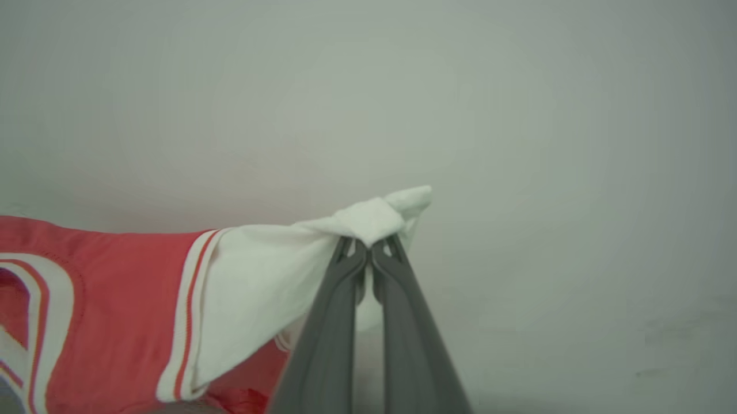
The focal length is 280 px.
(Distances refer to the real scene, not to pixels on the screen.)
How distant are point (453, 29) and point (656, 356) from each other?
19.38 inches

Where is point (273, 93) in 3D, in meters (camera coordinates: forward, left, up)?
(0.239, 0.080, 0.094)

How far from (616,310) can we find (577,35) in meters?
0.310

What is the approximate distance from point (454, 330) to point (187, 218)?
349 mm

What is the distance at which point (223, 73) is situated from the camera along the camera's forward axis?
0.235 meters

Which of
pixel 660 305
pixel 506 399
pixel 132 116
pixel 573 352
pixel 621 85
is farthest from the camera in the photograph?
pixel 506 399

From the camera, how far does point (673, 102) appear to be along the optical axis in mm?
211

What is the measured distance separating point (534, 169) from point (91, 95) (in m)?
0.417

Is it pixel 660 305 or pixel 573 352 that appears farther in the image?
pixel 573 352

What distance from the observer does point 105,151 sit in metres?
0.280

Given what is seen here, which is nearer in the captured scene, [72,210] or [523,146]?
[523,146]

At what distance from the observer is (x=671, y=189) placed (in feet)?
0.799

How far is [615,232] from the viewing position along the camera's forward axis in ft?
0.884

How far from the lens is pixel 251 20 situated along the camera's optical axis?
0.214 metres

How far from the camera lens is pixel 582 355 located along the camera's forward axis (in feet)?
1.183

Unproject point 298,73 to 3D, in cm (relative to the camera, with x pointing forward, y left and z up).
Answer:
(23.0, 5.6, 10.7)

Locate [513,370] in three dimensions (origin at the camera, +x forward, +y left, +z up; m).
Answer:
(0.387, -0.207, -0.237)

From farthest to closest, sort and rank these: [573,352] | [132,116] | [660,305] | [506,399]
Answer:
1. [506,399]
2. [573,352]
3. [660,305]
4. [132,116]

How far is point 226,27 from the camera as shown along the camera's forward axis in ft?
0.716

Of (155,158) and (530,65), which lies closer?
(530,65)

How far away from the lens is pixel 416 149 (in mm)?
250

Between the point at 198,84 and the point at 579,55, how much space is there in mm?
308

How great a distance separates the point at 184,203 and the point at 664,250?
0.507 m
